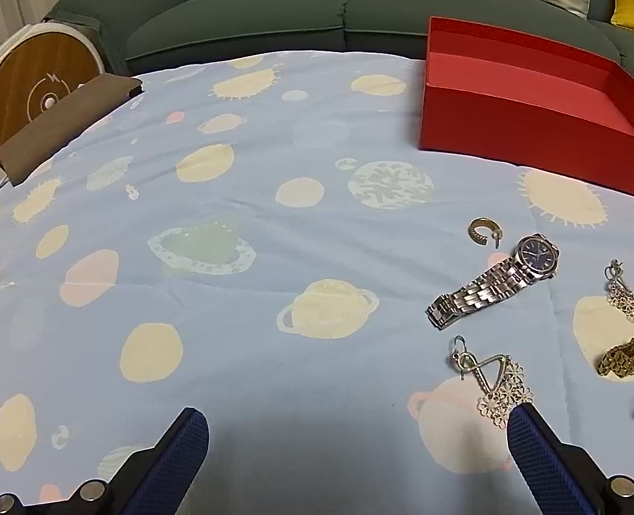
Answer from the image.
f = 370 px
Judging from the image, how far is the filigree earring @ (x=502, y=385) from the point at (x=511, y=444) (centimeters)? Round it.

4 centimetres

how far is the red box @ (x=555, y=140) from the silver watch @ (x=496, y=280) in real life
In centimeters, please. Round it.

12 centimetres

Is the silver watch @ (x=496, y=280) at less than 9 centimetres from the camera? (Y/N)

N

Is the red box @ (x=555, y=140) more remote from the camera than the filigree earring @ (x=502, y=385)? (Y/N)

Y

